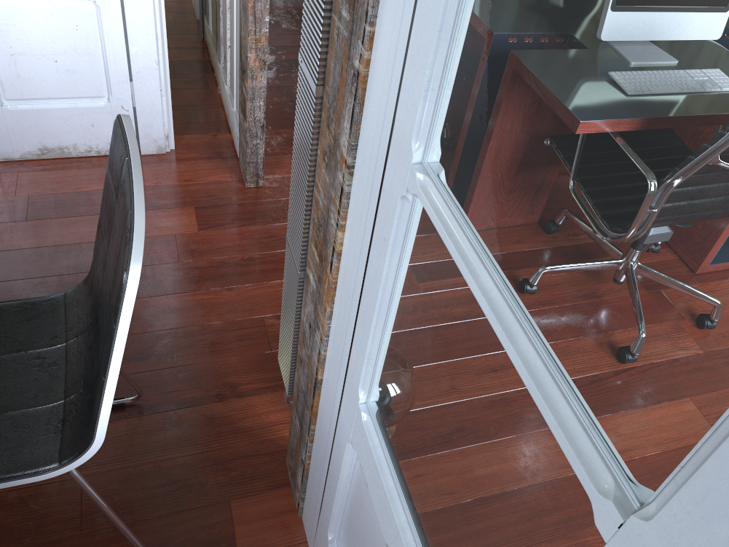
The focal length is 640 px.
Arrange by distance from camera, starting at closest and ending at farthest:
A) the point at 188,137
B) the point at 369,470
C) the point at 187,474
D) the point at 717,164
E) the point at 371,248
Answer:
the point at 717,164 → the point at 371,248 → the point at 369,470 → the point at 187,474 → the point at 188,137

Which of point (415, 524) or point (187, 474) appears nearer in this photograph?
point (415, 524)

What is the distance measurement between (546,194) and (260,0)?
1.77 metres

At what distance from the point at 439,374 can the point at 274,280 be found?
4.93 feet

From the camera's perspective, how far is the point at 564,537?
53 cm

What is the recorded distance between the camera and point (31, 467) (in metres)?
1.14

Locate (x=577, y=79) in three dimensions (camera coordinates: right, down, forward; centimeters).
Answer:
(15, -13, 43)

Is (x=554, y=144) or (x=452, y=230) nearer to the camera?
(x=554, y=144)

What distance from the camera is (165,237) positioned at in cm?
225

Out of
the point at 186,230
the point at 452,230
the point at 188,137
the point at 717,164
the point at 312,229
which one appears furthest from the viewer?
the point at 188,137

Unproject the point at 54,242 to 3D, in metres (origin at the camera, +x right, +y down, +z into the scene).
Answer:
(-1.04, -0.11, 2.16)

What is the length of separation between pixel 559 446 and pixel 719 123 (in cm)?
28

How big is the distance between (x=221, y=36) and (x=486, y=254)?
254 cm

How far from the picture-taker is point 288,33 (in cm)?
353

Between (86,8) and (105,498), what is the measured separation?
1565 millimetres

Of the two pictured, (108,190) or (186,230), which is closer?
(108,190)

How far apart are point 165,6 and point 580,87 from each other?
12.0ft

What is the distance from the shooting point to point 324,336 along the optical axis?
3.74 ft

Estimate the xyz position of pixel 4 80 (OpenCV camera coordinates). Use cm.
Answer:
(-126, -67, 222)

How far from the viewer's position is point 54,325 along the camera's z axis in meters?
1.36

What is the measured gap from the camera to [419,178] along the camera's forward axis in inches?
26.8

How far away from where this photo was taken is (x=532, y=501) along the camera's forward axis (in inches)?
22.4

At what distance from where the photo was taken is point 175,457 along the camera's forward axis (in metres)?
1.69
